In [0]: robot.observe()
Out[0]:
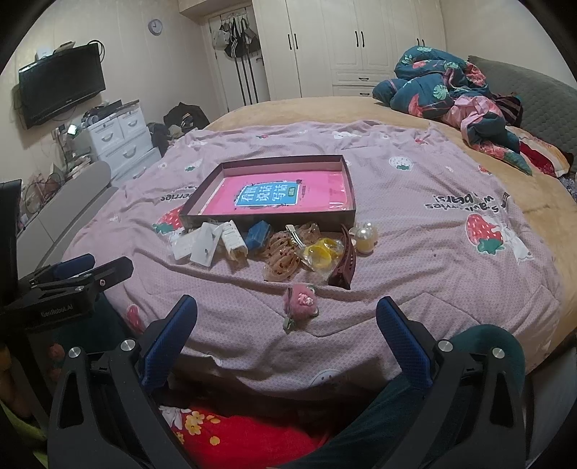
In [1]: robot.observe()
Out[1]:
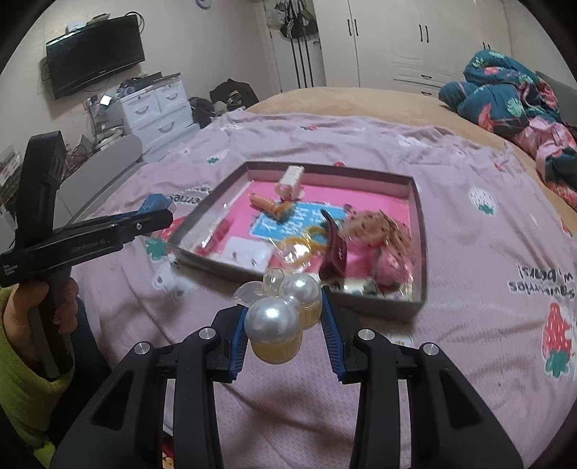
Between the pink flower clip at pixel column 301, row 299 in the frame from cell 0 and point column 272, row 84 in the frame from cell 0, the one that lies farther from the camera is point column 272, row 84 in the frame from cell 0.
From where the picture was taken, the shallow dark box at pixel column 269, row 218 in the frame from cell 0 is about 335 mm away.
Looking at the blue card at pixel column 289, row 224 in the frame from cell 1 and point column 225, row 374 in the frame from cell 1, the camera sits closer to point column 225, row 374 in the frame from cell 1.
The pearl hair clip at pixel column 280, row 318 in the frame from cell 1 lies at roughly 90 mm from the camera.
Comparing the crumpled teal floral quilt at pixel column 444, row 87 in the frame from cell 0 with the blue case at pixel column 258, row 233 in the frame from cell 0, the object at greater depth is the crumpled teal floral quilt.
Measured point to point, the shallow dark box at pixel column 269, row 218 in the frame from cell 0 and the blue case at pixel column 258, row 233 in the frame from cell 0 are 33 mm apart.
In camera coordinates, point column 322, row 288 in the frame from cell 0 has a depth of 253 mm.
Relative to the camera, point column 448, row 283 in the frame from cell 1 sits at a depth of 199 mm.
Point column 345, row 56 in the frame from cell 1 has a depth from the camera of 1808 mm.
